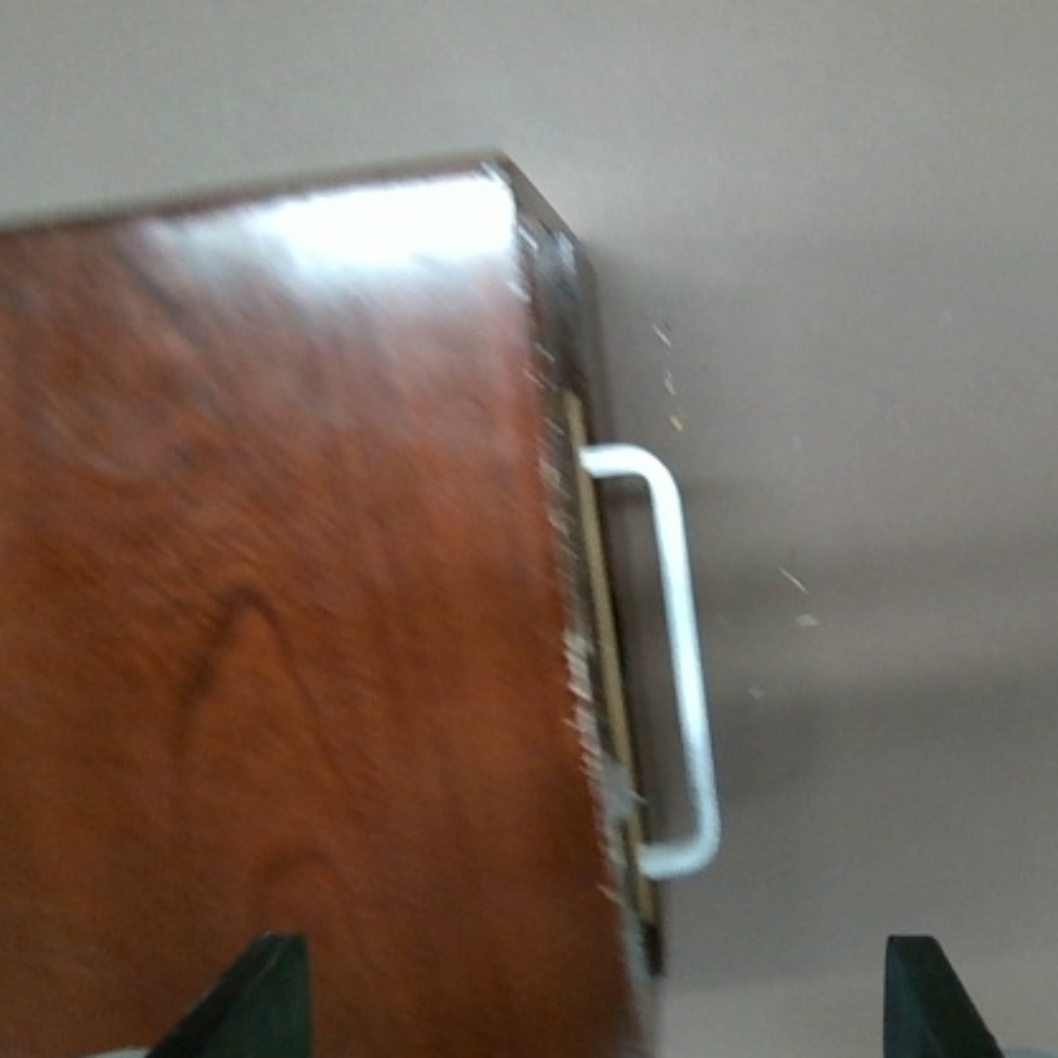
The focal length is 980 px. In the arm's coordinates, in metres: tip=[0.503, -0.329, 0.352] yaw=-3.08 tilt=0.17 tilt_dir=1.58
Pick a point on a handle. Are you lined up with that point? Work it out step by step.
Handle: at (682, 856)
Spot straight below the gripper: (643, 533)
Gap right in the image ≈ 0.017 m
Gap up in the image ≈ -0.098 m
Image right, in the arm's axes = (cos(yaw), sin(yaw)) = (cos(-3.08), sin(-3.08)) = (-0.998, -0.062)
Image up, in the arm's axes = (-sin(yaw), cos(yaw)) = (0.062, -0.998)
Move = gap right * image right + gap up * image up = 0.017 * (-0.998, -0.062) + (-0.098) * (0.062, -0.998) = (-0.023, 0.097) m
Goal = tip + move = (0.503, -0.329) + (-0.023, 0.097) = (0.480, -0.232) m
Length of the move = sqrt((-0.023)^2 + 0.097^2) = 0.100 m
Lined up (within 0.02 m)? 0.100 >= 0.02, so no
